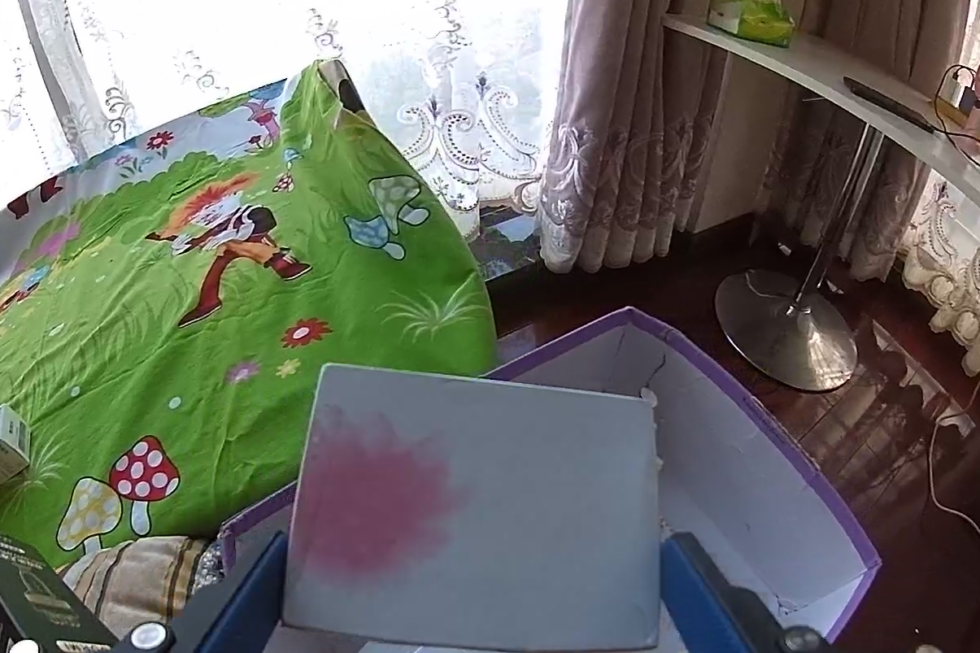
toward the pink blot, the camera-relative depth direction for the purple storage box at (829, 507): closer
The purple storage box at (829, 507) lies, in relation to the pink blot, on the right side of it in the image.
